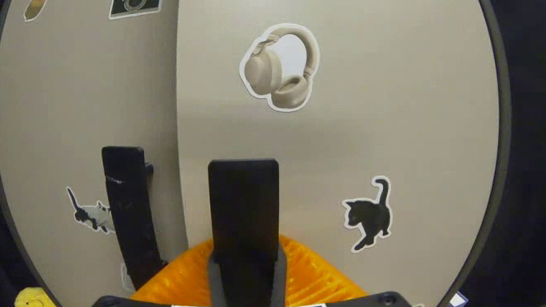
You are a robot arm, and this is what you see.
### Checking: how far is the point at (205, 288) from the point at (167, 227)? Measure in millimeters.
98mm or so.

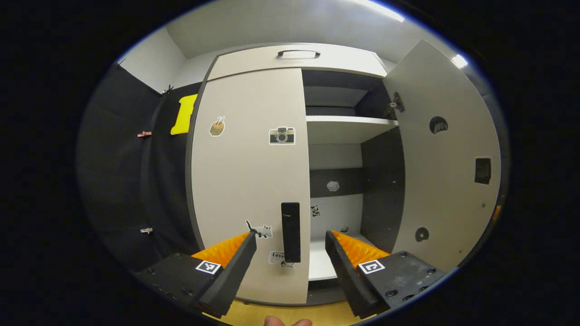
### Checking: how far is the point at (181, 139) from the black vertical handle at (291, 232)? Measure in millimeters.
810mm or so.

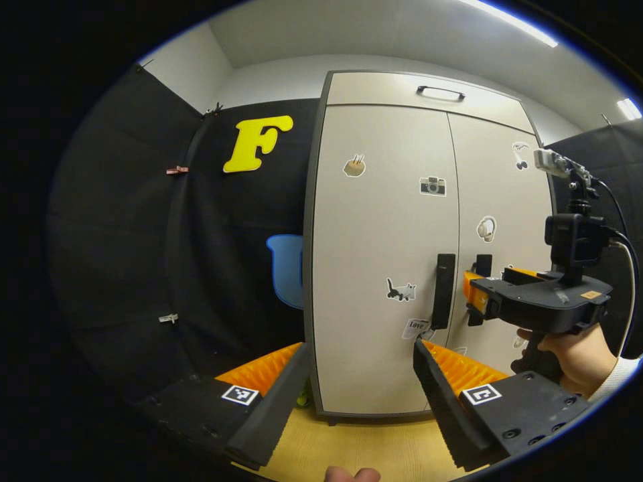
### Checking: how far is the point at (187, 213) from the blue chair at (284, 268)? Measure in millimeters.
531mm or so.

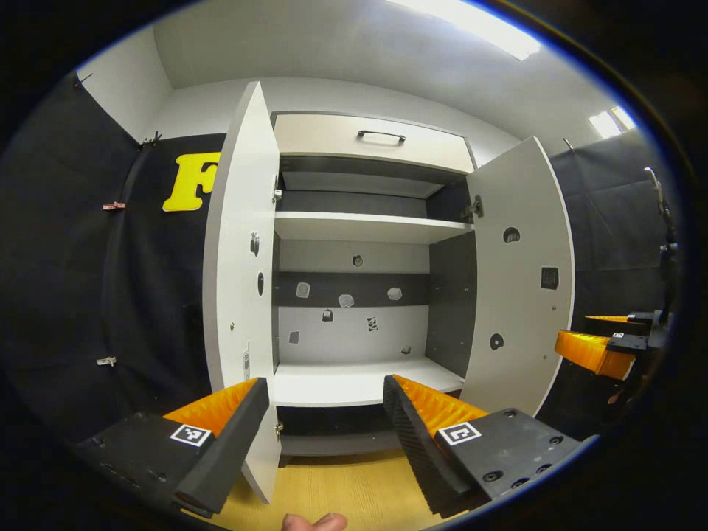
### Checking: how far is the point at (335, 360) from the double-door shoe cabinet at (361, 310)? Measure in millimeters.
216mm or so.

